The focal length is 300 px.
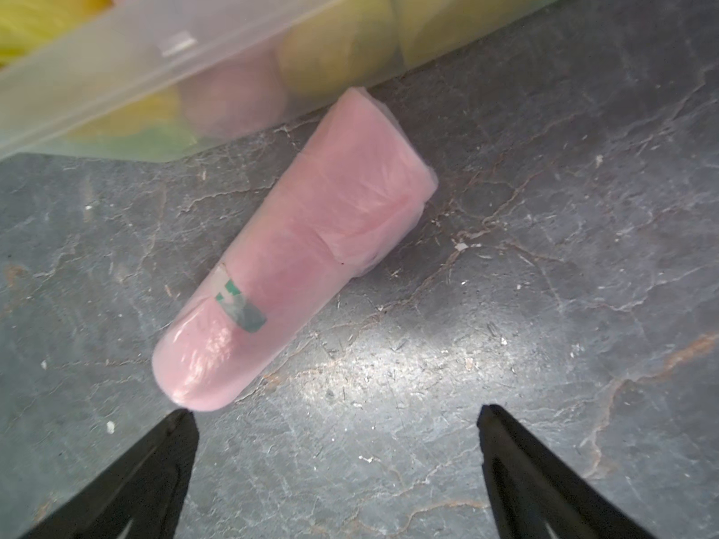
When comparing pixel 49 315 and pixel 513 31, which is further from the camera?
pixel 49 315

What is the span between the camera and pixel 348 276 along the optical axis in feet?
0.398

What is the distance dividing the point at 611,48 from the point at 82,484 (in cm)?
37.9

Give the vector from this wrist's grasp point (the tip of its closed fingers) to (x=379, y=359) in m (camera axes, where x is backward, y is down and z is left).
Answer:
(-0.067, -0.004, -0.018)

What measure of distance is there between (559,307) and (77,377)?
285mm

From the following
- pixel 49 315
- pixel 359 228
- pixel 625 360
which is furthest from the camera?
pixel 49 315

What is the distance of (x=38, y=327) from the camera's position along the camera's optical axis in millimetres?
182

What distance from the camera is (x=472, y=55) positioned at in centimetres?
13.6

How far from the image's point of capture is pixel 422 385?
163mm

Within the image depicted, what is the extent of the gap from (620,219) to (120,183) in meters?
0.254

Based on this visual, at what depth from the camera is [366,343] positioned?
162 mm

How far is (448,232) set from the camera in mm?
149

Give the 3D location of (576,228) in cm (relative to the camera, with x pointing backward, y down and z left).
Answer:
(-14.4, -1.7, -9.7)

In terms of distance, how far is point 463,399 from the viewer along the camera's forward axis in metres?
0.162

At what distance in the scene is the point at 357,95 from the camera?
99 millimetres

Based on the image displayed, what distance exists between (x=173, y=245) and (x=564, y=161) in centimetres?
20.1

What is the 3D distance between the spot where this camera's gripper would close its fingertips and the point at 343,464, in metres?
0.096

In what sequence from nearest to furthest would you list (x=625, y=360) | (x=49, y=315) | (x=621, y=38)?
(x=621, y=38)
(x=625, y=360)
(x=49, y=315)

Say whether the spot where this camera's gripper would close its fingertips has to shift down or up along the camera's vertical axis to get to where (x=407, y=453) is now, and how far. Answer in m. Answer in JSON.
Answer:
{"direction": "down", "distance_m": 0.045}

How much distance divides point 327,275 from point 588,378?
135 mm

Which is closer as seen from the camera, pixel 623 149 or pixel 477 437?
pixel 623 149

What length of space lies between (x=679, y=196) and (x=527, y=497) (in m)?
0.137

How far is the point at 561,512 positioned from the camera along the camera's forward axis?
0.224 feet

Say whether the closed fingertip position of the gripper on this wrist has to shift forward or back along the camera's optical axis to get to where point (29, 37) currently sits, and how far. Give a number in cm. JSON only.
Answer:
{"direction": "back", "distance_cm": 3.7}

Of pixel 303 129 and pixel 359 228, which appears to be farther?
pixel 303 129

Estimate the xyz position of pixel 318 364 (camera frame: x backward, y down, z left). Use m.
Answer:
(-0.166, 0.049, 0.023)

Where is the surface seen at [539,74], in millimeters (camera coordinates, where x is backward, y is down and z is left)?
(-136, -79, -77)
